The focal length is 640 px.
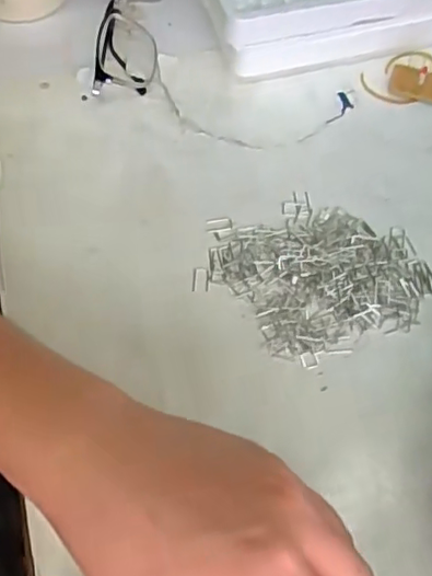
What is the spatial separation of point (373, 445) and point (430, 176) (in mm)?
180

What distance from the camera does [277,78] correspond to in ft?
1.439

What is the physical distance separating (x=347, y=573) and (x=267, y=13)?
0.312m

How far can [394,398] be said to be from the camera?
340 mm

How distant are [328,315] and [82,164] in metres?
0.178

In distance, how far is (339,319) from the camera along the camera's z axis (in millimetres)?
359

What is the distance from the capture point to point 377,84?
17.36 inches

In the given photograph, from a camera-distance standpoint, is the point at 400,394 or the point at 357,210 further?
the point at 357,210

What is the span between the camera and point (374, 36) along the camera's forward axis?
0.432m

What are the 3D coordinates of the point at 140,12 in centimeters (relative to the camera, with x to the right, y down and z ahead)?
(-5.4, -19.9, 46.0)

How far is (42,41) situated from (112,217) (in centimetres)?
16.0

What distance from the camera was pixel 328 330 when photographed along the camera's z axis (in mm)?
357

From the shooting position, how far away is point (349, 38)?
1.404ft

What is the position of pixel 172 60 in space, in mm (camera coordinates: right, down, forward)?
(-30, -157, 440)

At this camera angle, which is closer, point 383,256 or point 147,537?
point 147,537

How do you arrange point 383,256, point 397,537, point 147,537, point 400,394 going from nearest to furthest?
point 147,537
point 397,537
point 400,394
point 383,256

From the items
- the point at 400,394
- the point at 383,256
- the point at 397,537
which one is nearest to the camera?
the point at 397,537

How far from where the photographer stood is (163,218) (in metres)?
0.386

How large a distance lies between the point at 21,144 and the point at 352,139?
0.214m

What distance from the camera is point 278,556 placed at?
21.5 cm

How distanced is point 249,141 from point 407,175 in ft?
0.340

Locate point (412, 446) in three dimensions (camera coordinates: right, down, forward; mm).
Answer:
(101, 81, 327)
